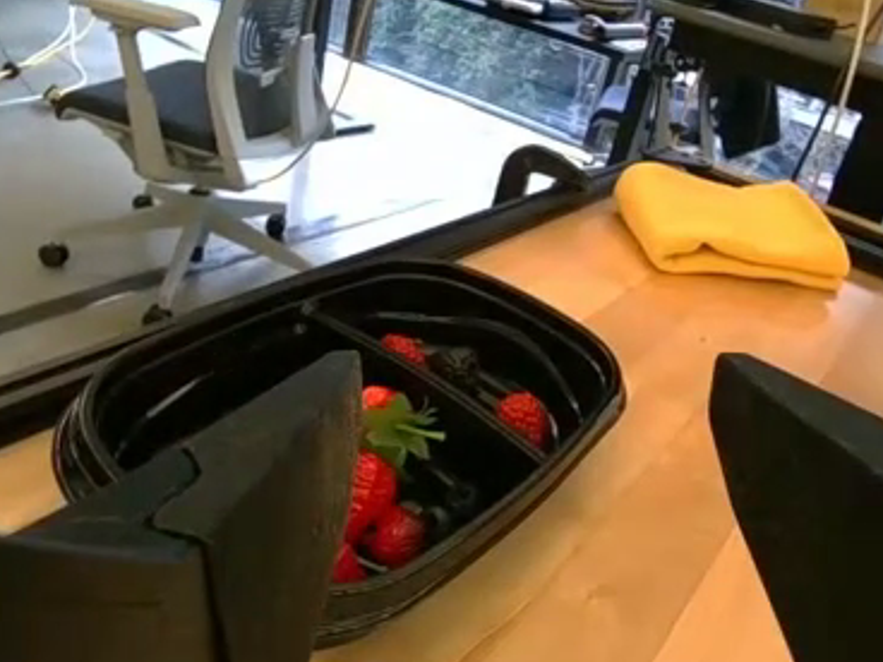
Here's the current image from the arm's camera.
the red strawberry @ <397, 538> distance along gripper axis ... 12.8 centimetres
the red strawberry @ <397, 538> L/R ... left
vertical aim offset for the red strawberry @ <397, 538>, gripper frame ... 13.3 centimetres down
